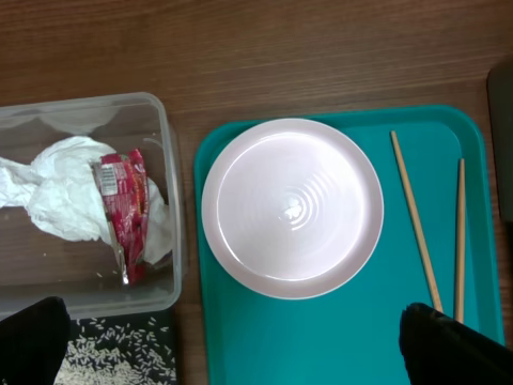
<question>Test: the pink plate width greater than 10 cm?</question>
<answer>yes</answer>
